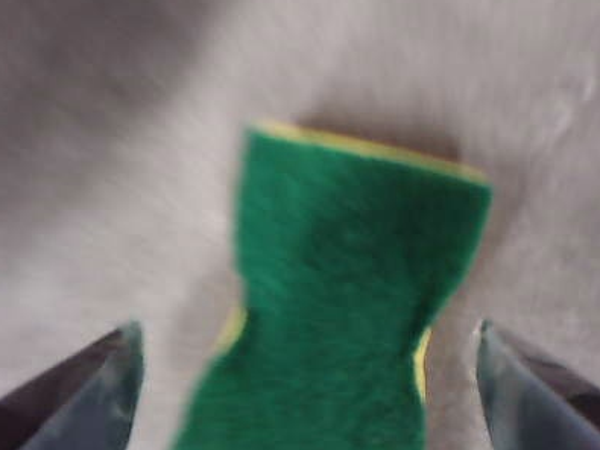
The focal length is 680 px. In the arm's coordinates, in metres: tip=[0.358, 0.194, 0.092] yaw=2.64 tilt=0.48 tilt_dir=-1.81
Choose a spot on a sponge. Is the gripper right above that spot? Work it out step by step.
Sponge: pixel (337, 354)
Where the gripper would land: (331, 323)
Gap right in the image ≈ 0.001 m
Gap up in the image ≈ -0.008 m
Image right, in the arm's axes = (cos(yaw), sin(yaw)) = (cos(2.64), sin(2.64)) = (-0.877, 0.481)
Image up, in the arm's axes = (-sin(yaw), cos(yaw)) = (-0.481, -0.877)
Move = gap right × image right + gap up × image up = 0.001 × (-0.877, 0.481) + (-0.008) × (-0.481, -0.877) = (0.003, 0.007) m
Goal = tip + move = (0.358, 0.194) + (0.003, 0.007) = (0.361, 0.201) m
Length of the move = √(0.003² + 0.007²) = 0.008 m
Lined up (within 0.02 m)? 0.008 < 0.02, so yes
